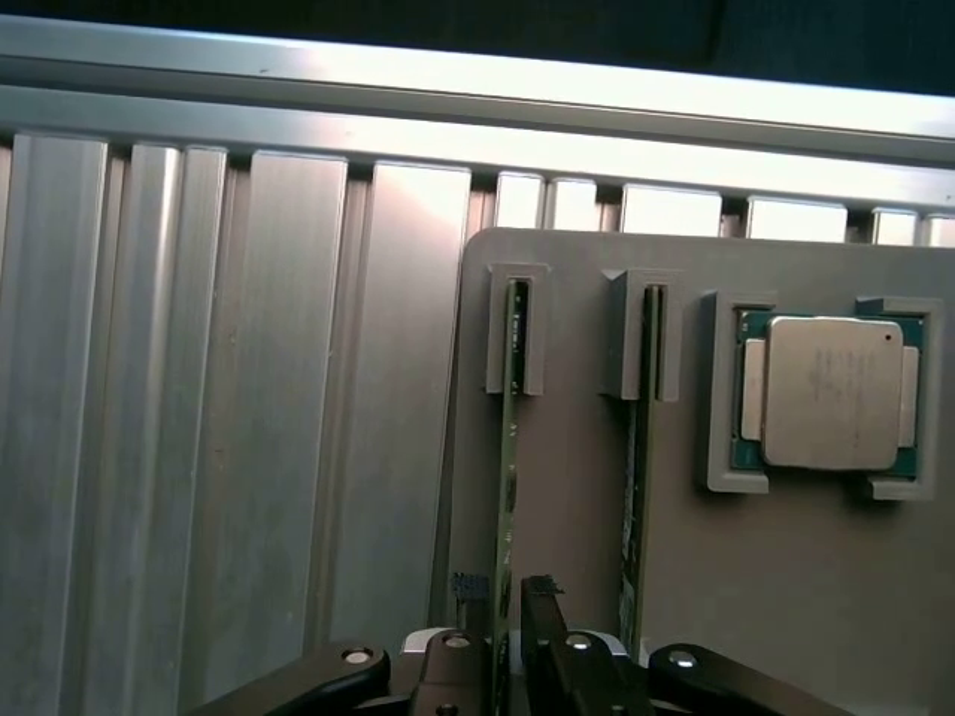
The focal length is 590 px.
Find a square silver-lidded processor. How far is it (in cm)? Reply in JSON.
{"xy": [833, 369], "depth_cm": 16.3}
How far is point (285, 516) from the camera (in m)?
0.189
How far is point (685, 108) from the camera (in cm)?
18.6
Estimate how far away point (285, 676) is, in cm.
9.3
